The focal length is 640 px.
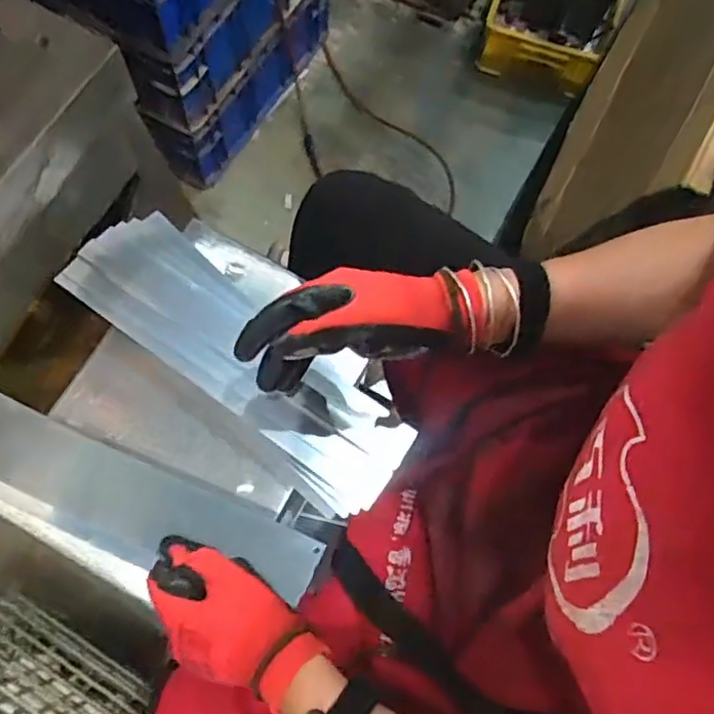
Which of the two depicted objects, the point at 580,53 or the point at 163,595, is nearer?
the point at 163,595

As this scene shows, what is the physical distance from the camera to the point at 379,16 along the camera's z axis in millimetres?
1399

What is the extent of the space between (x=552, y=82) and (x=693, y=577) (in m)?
1.22

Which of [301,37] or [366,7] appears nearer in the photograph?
[301,37]

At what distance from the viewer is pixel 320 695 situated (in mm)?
386

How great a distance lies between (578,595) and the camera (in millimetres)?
316

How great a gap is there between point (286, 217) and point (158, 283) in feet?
2.49

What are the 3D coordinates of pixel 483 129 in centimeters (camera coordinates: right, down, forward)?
(26.1, -46.9, 131.4)

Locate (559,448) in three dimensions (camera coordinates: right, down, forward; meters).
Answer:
(0.145, 0.066, 0.457)

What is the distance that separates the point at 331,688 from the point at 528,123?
1.20m

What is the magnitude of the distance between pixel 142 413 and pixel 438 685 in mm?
331

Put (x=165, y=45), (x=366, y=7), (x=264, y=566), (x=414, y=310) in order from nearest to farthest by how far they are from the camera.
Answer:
(x=414, y=310), (x=264, y=566), (x=165, y=45), (x=366, y=7)

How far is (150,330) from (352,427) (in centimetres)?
19.0

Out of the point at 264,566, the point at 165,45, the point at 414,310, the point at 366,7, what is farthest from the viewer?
the point at 366,7

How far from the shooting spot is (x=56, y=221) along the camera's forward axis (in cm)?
66.5

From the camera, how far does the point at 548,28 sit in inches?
48.86

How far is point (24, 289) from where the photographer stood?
57.8 cm

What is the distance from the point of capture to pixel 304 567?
1.532 feet

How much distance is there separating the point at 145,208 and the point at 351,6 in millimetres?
872

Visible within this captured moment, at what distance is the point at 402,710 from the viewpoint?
1.541 feet

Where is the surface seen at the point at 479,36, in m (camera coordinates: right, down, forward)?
(0.249, -0.651, 1.294)

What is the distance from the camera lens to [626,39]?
113.5 centimetres

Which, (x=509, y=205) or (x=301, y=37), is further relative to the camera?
(x=509, y=205)
